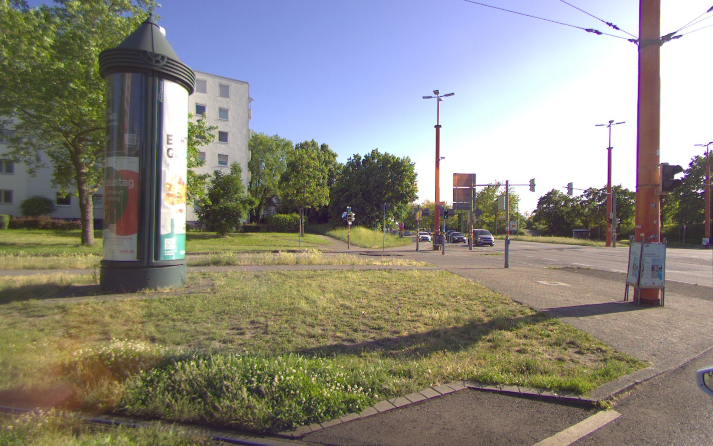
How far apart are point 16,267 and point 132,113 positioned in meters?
4.50

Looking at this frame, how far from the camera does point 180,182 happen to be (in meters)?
7.59

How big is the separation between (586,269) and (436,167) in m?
18.2

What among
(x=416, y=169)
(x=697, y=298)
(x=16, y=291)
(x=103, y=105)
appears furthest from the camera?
(x=416, y=169)

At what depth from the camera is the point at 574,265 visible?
47.9ft

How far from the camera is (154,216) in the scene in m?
7.02

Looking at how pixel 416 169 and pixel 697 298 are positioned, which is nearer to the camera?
pixel 697 298

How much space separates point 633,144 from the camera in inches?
314

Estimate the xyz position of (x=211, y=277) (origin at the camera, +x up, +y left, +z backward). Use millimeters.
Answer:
(-1093, 3234, -8020)

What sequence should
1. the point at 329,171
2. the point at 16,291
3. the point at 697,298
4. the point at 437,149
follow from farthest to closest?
the point at 329,171, the point at 437,149, the point at 697,298, the point at 16,291

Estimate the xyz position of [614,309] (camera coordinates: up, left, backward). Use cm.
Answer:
(-146, -462, -662)

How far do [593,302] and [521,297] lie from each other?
1360 mm

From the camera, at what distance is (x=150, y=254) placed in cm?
698

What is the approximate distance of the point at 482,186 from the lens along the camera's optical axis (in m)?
76.7

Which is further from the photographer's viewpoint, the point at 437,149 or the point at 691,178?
the point at 691,178

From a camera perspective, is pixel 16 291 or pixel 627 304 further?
pixel 627 304

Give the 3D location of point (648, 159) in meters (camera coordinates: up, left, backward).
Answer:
(1.34, -6.12, -7.75)

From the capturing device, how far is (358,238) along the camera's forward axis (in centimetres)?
3619

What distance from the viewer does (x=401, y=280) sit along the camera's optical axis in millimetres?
9144

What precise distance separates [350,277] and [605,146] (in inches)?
1610

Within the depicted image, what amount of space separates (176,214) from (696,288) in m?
12.7

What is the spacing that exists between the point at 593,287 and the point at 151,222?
1013cm

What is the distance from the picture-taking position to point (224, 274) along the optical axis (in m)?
8.14
